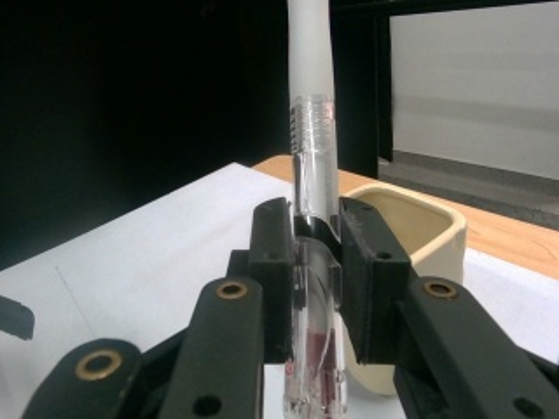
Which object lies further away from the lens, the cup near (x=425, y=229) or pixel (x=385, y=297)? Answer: the cup near (x=425, y=229)
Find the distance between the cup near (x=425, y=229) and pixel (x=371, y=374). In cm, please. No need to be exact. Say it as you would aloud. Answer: ten centimetres
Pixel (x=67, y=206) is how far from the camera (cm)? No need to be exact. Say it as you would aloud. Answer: one hundred one centimetres
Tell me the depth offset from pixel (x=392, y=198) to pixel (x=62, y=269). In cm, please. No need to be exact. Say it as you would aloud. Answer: seventeen centimetres
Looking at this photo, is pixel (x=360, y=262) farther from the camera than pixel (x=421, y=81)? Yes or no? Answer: no
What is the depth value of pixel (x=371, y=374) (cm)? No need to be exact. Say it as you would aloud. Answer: twenty-three centimetres
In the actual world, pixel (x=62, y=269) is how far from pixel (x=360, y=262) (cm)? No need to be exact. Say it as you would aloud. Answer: forty-five centimetres
